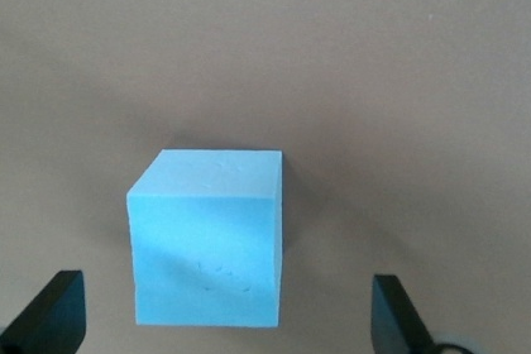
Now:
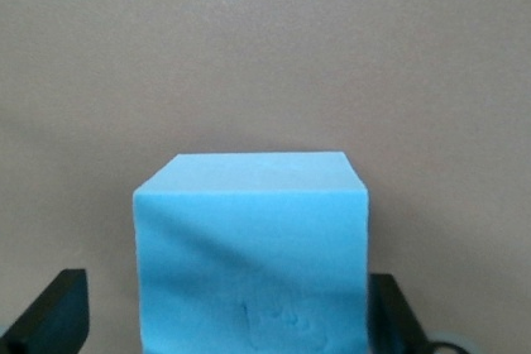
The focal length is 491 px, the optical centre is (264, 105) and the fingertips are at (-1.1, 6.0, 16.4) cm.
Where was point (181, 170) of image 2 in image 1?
[162, 168]
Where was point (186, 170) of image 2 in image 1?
[165, 169]
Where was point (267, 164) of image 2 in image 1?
[222, 164]
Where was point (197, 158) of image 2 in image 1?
[175, 155]
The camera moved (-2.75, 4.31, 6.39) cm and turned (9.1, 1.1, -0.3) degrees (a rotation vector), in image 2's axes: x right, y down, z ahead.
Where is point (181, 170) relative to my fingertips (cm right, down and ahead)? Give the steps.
Match in image 1: (162, 168)
Lens distortion: small
Without the rotation = (162, 168) rotated by (-9.1, -1.1, 0.3) degrees = (148, 249)
Disparity in y = 249 − 170 = 79 px
Pixels from centre = 249 − 105 = 144 px
Depth = (focal length × move down − pixels from centre × move ahead) / disparity = (491 × 4.31 − 144 × 6.39) / 79 = (2116.21 − 920.16) / 79 = 1196.05 / 79 = 15.1 cm
Right of the camera = (x − centre x) × depth / focal length = (181 − 264) × 15.1 / 491 = -2.6 cm
Down from the camera = (y − centre y) × depth / focal length = (170 − 105) × 15.1 / 491 = 2.0 cm
From the fingertips = (right, down, depth) − fingertips = (-2.6, 2.0, 15.1) − (-1.1, 6.0, 16.4) = (-1.5, -4.0, -1.3) cm
Between the fingers? no
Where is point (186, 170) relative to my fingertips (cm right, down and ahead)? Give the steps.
Match in image 1: (165, 169)
Lens distortion: small
Without the rotation = (165, 169) rotated by (-9.1, -1.1, 0.3) degrees = (151, 251)
Disparity in y = 251 − 170 = 81 px
Pixels from centre = 251 − 105 = 146 px
Depth = (focal length × move down − pixels from centre × move ahead) / disparity = (491 × 4.31 − 146 × 6.39) / 81 = (2116.21 − 932.94) / 81 = 1183.27 / 81 = 14.6 cm
Right of the camera = (x − centre x) × depth / focal length = (186 − 264) × 14.6 / 491 = -2.3 cm
Down from the camera = (y − centre y) × depth / focal length = (170 − 105) × 14.6 / 491 = 1.9 cm
From the fingertips = (right, down, depth) − fingertips = (-2.3, 1.9, 14.6) − (-1.1, 6.0, 16.4) = (-1.2, -4.1, -1.8) cm
Between the fingers? no
